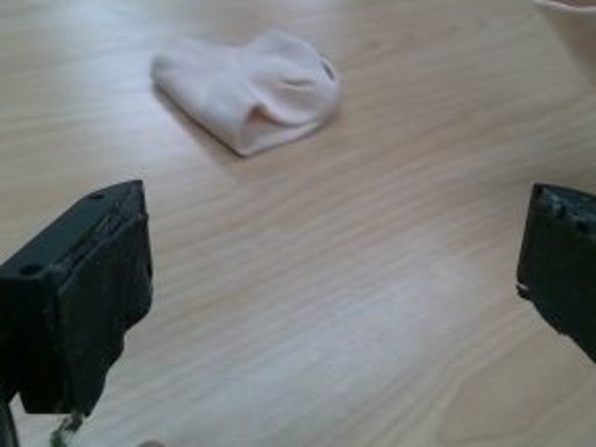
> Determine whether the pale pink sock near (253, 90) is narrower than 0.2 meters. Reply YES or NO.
YES
